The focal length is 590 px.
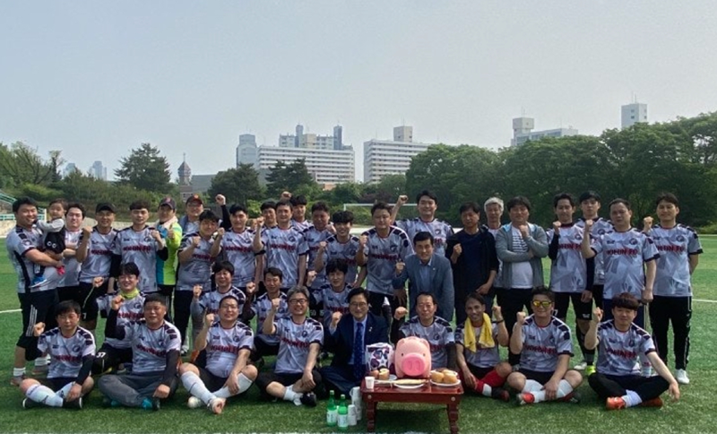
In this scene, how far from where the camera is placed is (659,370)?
17.4 feet

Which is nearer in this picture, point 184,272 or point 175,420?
point 175,420

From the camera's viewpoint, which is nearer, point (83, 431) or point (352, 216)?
point (83, 431)

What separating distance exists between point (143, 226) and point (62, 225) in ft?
2.89

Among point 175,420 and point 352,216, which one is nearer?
point 175,420

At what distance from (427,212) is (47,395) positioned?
170 inches

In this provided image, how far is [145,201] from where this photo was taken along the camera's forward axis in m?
7.56

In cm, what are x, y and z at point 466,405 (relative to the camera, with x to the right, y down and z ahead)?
(100, 175, 546)

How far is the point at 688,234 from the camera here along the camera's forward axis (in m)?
6.30

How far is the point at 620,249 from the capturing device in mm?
6234

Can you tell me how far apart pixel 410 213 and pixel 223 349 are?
46522mm

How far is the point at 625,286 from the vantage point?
619 cm

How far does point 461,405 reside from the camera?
5.46 m

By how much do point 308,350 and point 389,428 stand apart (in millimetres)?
1297

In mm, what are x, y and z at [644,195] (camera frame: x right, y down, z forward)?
(19270, -1478, 39562)

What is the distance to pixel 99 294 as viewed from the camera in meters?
6.89

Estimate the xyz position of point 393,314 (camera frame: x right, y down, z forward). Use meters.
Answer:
(0.40, 1.10, 6.66)

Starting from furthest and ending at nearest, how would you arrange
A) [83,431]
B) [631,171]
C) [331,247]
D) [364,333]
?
[631,171] > [331,247] > [364,333] > [83,431]

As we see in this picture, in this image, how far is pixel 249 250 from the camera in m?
7.08

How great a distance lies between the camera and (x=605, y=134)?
140 feet

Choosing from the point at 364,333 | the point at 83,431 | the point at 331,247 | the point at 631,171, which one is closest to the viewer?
the point at 83,431

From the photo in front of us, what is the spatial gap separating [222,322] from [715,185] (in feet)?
131

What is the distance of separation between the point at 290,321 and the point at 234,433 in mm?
1415
